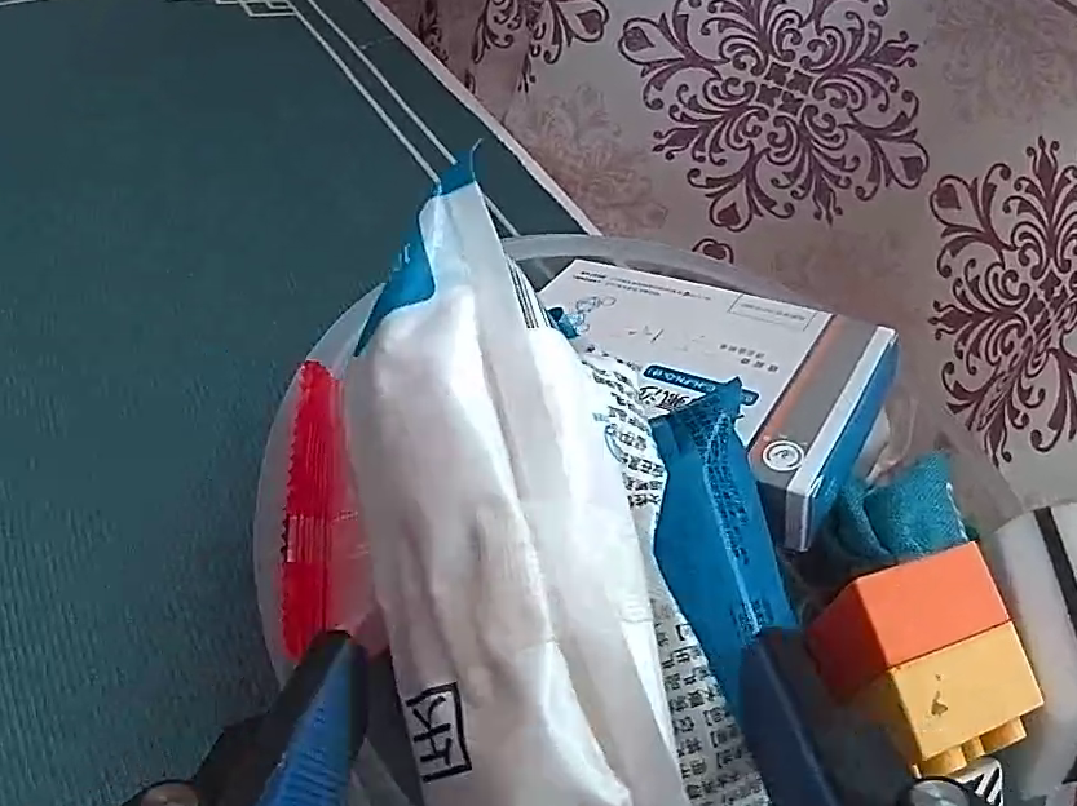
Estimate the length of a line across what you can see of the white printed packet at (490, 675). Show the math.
Actual size ≈ 3.5 cm
Opposite edges: (400, 695), (656, 641)
Size in pixels = sqrt((656 - 400)^2 + (695 - 641)^2) = 262 px
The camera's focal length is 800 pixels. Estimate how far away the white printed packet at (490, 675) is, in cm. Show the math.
Depth = focal length * actual size / size in pixels = 800 * 3.5 / 262 = 10.7 cm
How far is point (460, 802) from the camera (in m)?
0.10
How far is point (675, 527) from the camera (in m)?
0.14
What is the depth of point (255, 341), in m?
0.22
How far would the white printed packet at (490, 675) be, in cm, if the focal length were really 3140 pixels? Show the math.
Depth = focal length * actual size / size in pixels = 3140 * 3.5 / 262 = 41.9 cm
